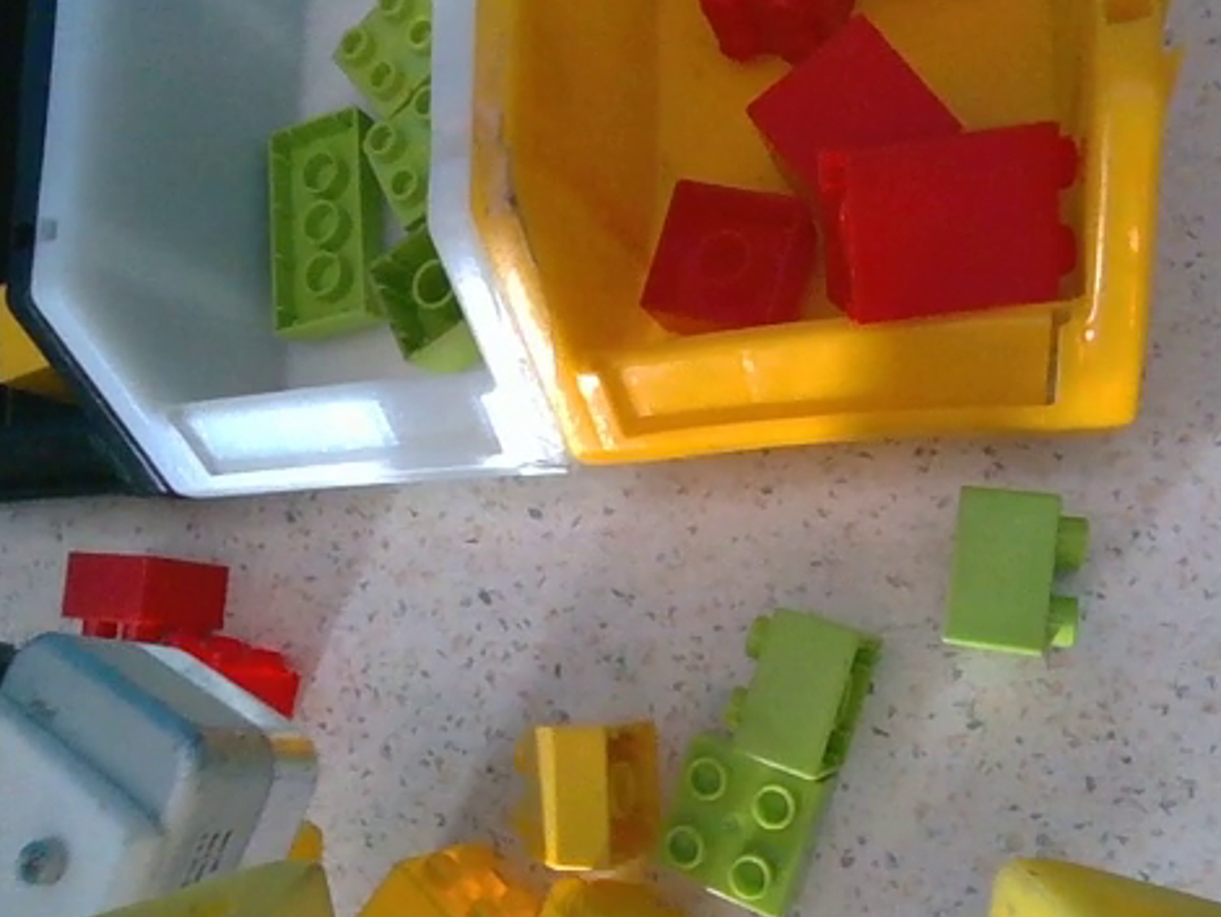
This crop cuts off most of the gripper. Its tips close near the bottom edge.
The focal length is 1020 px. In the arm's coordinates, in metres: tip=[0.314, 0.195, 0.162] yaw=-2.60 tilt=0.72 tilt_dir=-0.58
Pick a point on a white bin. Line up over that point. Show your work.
White bin: pixel (203, 14)
Going straight down, the gripper lands at: (895, 798)
Gap right in the image ~ -0.171 m
Gap up in the image ~ 0.213 m
Image right, in the arm's axes = (cos(yaw), sin(yaw)) = (cos(-2.60), sin(-2.60)) = (-0.857, -0.516)
Image up, in the arm's axes = (-sin(yaw), cos(yaw)) = (0.516, -0.857)
Move = gap right * image right + gap up * image up = -0.171 * (-0.857, -0.516) + 0.213 * (0.516, -0.857) = (0.256, -0.094) m
Goal = tip + move = (0.314, 0.195) + (0.256, -0.094) = (0.570, 0.101) m
Distance to move = sqrt(0.256**2 + (-0.094)**2) = 0.273 m
Lined up before the move (within 0.02 m)? 0.273 >= 0.02, so no
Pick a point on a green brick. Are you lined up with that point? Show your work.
Green brick: pixel (1017, 541)
Going straight down, the gripper lands at: (895, 798)
Gap right in the image ~ 0.030 m
Gap up in the image ~ 0.051 m
Image right, in the arm's axes = (cos(yaw), sin(yaw)) = (cos(-2.60), sin(-2.60)) = (-0.857, -0.516)
Image up, in the arm's axes = (-sin(yaw), cos(yaw)) = (0.516, -0.857)
Move = gap right * image right + gap up * image up = 0.030 * (-0.857, -0.516) + 0.051 * (0.516, -0.857) = (0.001, -0.059) m
Goal = tip + move = (0.314, 0.195) + (0.001, -0.059) = (0.315, 0.136) m
Distance to move = sqrt(0.001**2 + (-0.059)**2) = 0.059 m
Lined up (within 0.02 m)? 0.059 >= 0.02, so no
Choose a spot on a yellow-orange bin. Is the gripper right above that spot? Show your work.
Yellow-orange bin: pixel (606, 97)
Going straight down, the gripper lands at: (895, 798)
Gap right in the image ~ -0.052 m
Gap up in the image ~ 0.161 m
Image right, in the arm's axes = (cos(yaw), sin(yaw)) = (cos(-2.60), sin(-2.60)) = (-0.857, -0.516)
Image up, in the arm's axes = (-sin(yaw), cos(yaw)) = (0.516, -0.857)
Move = gap right * image right + gap up * image up = -0.052 * (-0.857, -0.516) + 0.161 * (0.516, -0.857) = (0.128, -0.111) m
Goal = tip + move = (0.314, 0.195) + (0.128, -0.111) = (0.442, 0.084) m
Distance to move = sqrt(0.128**2 + (-0.111)**2) = 0.169 m
Lined up (within 0.02 m)? 0.169 >= 0.02, so no
